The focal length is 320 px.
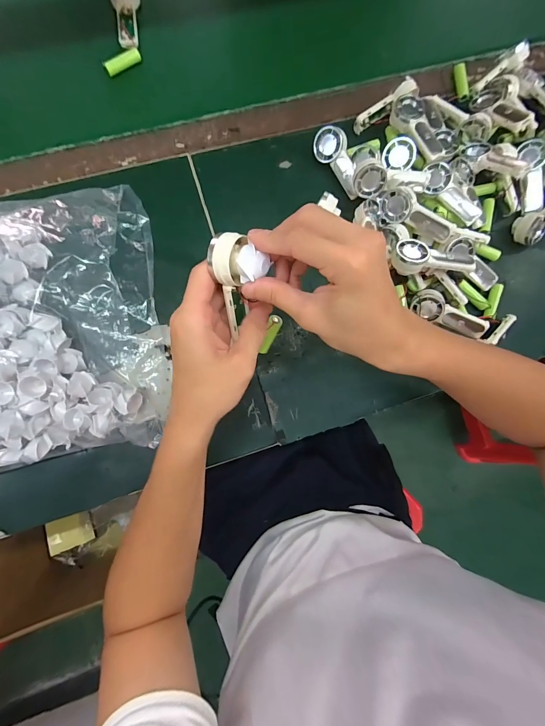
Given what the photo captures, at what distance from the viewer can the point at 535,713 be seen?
0.604 feet

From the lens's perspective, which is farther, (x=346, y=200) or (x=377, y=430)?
(x=377, y=430)

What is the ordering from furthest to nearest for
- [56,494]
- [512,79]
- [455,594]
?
[512,79], [56,494], [455,594]

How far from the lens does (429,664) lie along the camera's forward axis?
23.0 centimetres

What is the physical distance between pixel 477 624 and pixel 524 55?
67.4 cm

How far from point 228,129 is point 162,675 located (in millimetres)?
593

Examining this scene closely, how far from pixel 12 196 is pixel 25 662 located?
138.2 cm

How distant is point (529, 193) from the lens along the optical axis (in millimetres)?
442

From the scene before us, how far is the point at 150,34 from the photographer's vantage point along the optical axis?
1.865 feet

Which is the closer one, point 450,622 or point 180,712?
point 180,712

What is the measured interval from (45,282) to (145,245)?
0.399ft

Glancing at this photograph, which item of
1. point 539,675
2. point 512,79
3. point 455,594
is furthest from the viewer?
point 512,79

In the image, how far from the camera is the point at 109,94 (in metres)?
0.58

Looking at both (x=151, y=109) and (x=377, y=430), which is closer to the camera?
(x=151, y=109)

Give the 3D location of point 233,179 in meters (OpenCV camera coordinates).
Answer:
(-0.052, -0.246, 0.422)

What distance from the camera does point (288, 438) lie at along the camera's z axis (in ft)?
1.28

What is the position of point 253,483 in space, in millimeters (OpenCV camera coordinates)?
(-28, 177, 464)

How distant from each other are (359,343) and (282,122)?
0.37 m

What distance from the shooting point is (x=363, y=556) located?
385 millimetres

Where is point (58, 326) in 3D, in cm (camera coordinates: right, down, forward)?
(-24.7, -4.2, 36.3)

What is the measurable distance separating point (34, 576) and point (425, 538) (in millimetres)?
1014

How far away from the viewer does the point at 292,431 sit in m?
0.39

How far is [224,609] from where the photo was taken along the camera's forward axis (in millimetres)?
463
